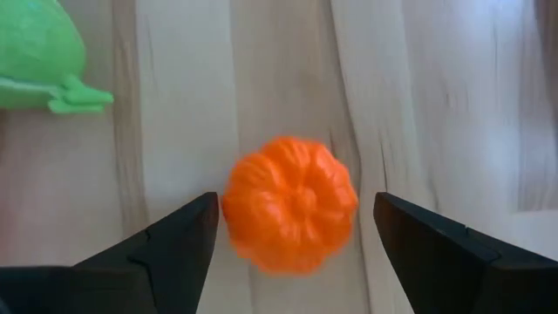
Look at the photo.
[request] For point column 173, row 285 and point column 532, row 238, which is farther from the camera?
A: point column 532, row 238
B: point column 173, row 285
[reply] A
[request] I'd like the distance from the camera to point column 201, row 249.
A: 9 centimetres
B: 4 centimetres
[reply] A
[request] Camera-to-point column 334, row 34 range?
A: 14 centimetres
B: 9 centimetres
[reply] A
